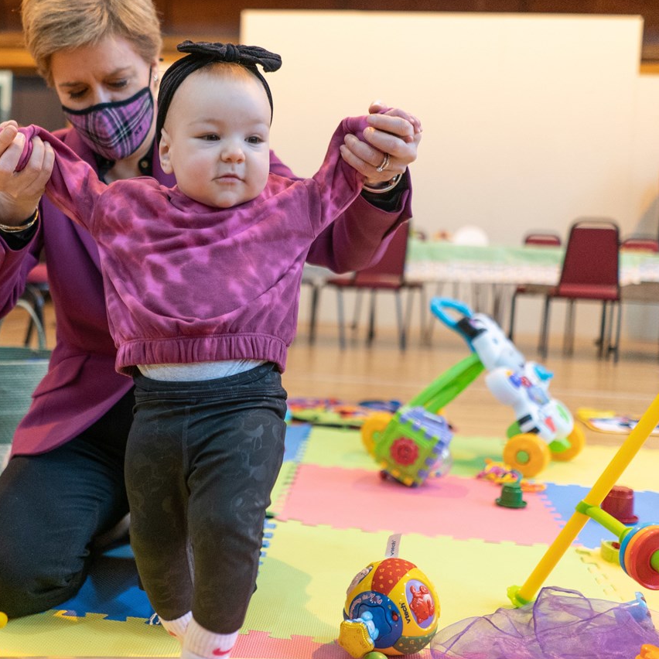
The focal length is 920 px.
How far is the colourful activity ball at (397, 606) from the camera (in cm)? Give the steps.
Edge pixels: (391, 557), (391, 655)
True span ≈ 14.1 cm
Span in pixels = 655 − 557 = 98 px
Distance from the camera = focal length × true span ÷ span in pixels = 920 × 14.1 ÷ 98 = 132.4 cm
